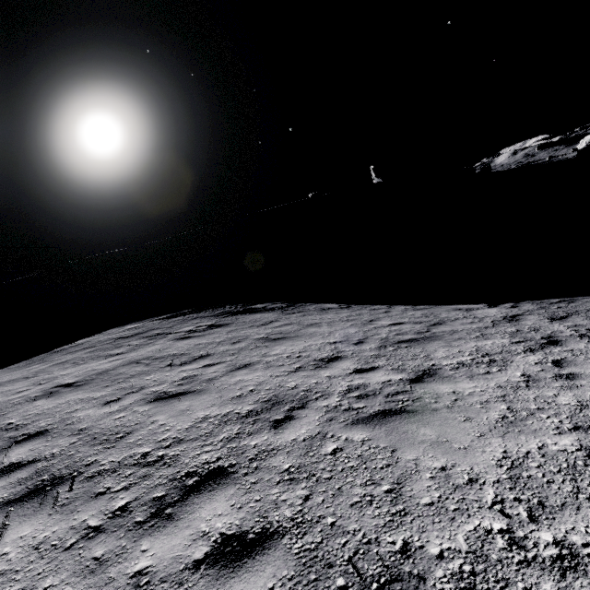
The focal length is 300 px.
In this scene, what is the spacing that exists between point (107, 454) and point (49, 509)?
39.0 inches

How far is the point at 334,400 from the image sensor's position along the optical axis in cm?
492

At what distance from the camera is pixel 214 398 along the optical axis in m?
5.65

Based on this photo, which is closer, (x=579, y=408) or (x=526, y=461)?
(x=526, y=461)

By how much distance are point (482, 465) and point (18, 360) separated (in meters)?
34.9

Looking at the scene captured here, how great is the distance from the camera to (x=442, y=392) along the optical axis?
470 cm

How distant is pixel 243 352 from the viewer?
8797 mm

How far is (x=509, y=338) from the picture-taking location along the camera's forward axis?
22.7 ft

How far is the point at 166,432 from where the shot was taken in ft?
15.1

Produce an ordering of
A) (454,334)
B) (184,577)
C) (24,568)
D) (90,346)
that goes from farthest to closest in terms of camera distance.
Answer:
1. (90,346)
2. (454,334)
3. (24,568)
4. (184,577)

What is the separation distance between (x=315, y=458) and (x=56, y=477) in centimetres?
347

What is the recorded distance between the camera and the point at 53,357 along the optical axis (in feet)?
45.5

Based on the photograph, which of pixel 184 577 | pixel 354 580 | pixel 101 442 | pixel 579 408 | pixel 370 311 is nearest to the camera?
pixel 354 580

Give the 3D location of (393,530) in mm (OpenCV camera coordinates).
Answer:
(805, 1931, 2418)

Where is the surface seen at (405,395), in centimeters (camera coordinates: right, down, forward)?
(177, 162, 474)

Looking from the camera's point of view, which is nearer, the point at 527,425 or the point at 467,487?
the point at 467,487

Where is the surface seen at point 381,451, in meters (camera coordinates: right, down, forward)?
(1.00, 1.82, 3.43)

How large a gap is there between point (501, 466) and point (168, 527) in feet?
10.8

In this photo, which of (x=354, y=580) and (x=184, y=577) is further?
(x=184, y=577)

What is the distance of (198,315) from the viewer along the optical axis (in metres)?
16.3

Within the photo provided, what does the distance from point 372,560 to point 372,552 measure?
0.06 meters

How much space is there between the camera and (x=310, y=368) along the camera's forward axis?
6613mm

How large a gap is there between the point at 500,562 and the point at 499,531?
277 mm
